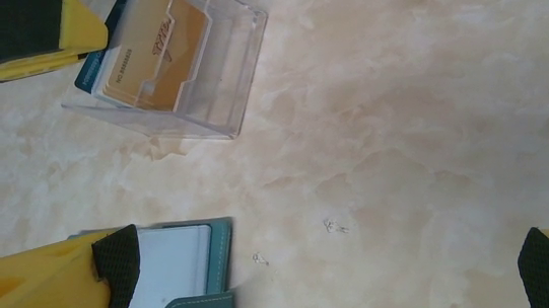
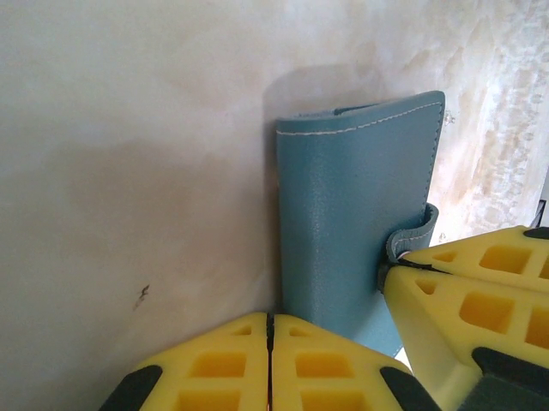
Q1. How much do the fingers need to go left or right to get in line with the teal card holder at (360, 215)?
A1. right: 0.9 inches

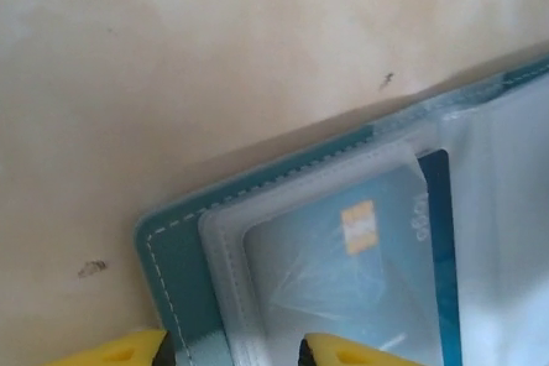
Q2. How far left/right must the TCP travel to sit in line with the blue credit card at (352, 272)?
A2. right: 1.0 inches

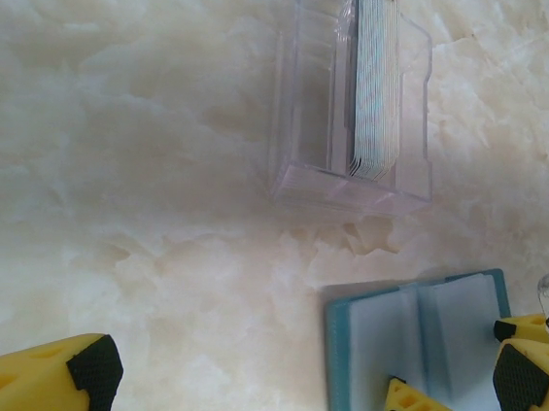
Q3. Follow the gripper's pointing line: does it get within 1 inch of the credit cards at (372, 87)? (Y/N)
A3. N

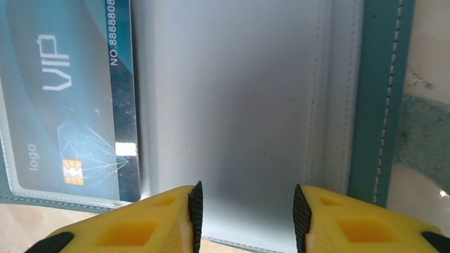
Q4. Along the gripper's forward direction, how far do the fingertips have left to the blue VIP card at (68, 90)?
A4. about 1.2 inches

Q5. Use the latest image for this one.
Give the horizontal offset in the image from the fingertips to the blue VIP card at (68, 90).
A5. left: 2.6 inches

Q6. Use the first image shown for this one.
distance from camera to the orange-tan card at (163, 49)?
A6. about 11.8 inches

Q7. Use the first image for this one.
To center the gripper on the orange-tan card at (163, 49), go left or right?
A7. left

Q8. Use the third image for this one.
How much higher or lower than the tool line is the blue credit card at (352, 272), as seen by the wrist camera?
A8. up: 0.2 inches

